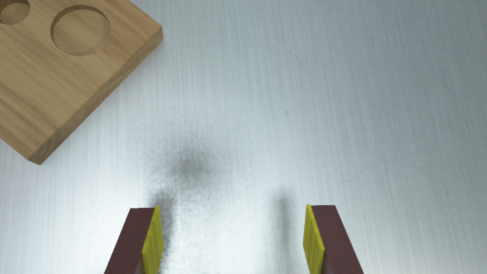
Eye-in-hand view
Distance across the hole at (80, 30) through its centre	1 in
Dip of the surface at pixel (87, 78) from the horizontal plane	0 degrees
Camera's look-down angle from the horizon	73 degrees
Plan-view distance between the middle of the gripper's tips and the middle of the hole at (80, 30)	4 in
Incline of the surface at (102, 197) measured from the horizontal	0 degrees
